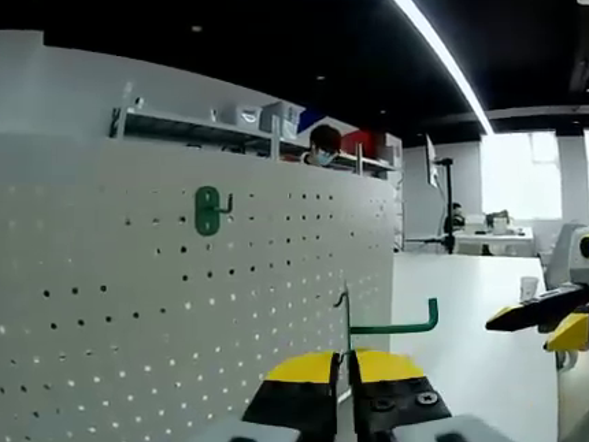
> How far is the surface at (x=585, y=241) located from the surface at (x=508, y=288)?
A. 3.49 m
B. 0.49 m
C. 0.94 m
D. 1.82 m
C.
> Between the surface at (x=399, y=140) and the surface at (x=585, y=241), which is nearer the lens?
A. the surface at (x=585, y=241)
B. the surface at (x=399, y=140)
A.
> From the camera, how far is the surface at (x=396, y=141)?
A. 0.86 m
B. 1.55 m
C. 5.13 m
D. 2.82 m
C.
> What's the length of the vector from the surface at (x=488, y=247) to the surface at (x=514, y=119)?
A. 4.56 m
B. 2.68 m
B.
